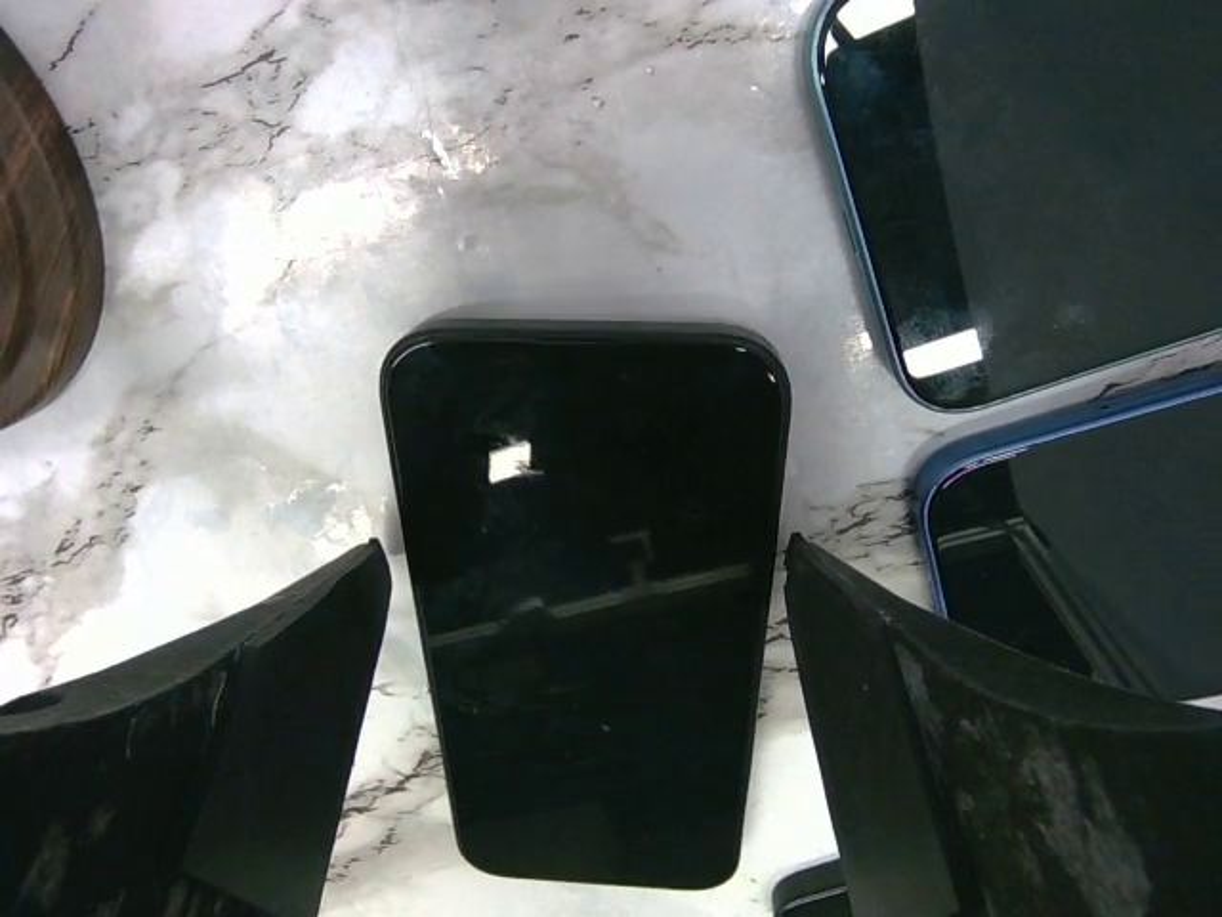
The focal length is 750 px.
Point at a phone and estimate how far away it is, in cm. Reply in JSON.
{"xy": [592, 469], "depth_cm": 13.7}
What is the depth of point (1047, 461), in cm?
13.3
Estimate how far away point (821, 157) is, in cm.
11.9
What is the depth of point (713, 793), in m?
0.174
